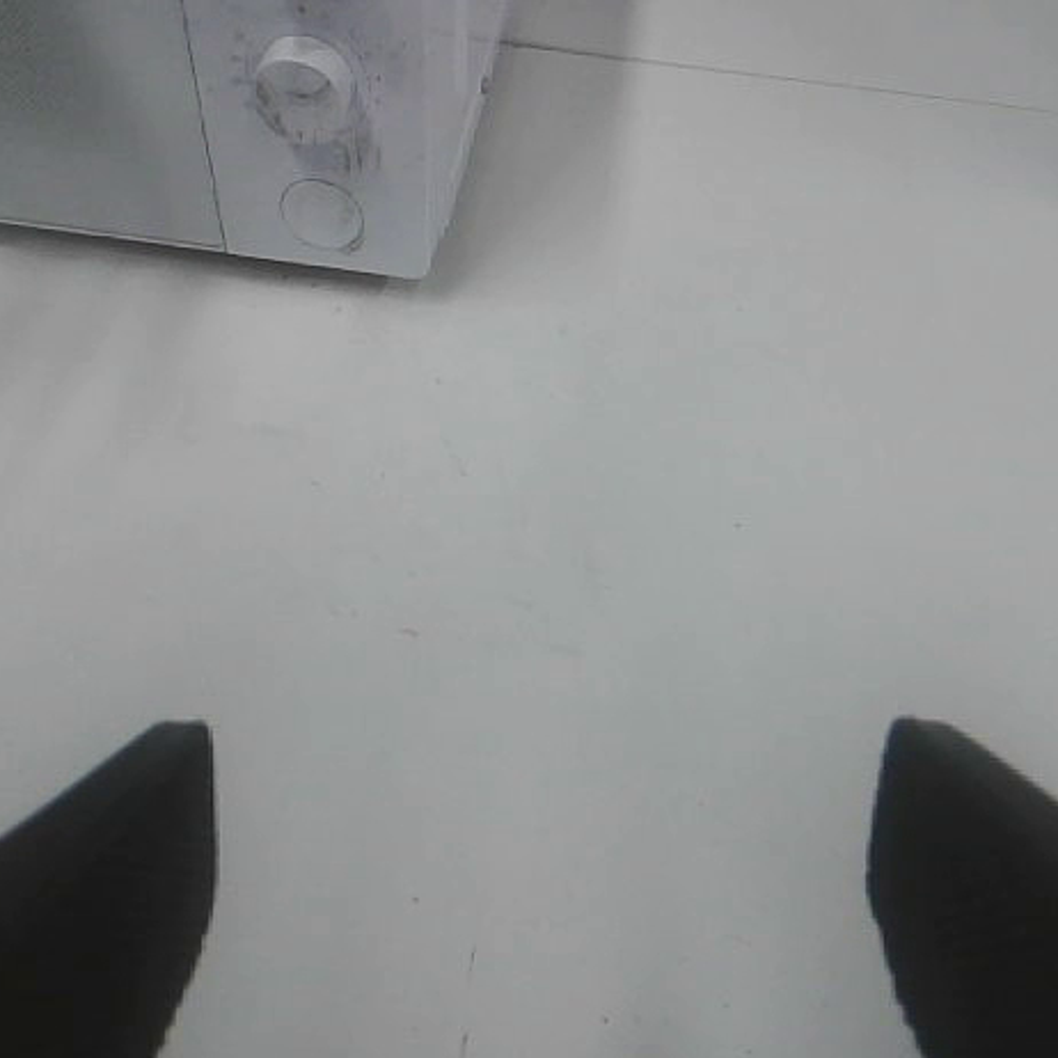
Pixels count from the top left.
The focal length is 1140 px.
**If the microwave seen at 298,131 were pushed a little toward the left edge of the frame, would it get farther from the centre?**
yes

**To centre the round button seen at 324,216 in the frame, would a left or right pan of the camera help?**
left

